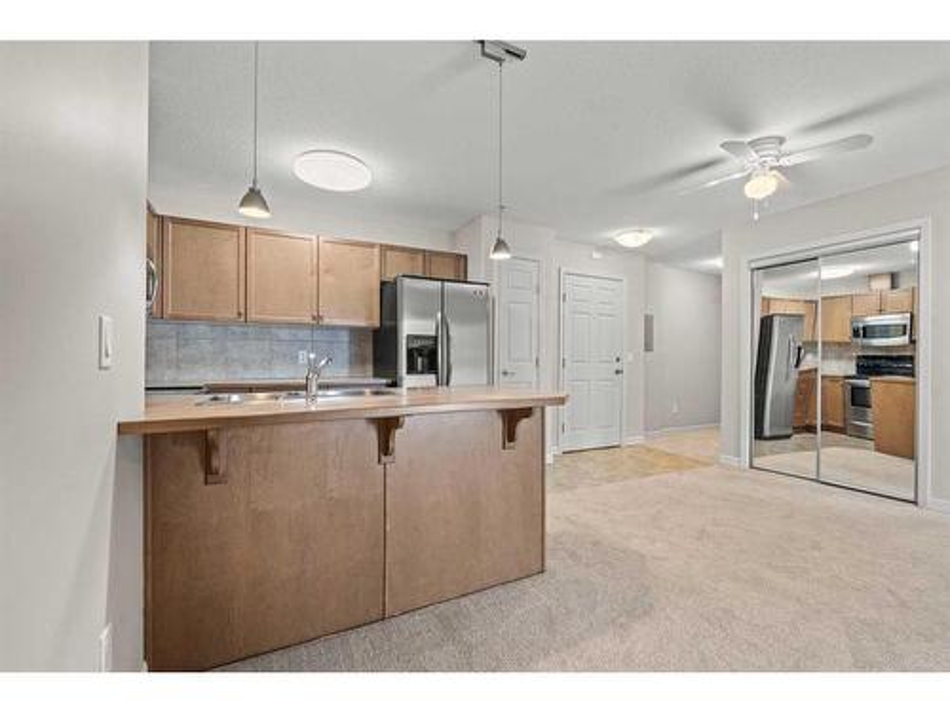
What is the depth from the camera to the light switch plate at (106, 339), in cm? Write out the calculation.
Edges: (106, 315), (105, 370)
True size across the view ≈ 13.8 cm
Size in pixels = √((106 − 105)² + (370 − 315)²) = 55 px
Focal length ≈ 430 px
Distance from the camera = focal length × true size / size in pixels = 430 × 13.8 / 55 = 107.9 cm
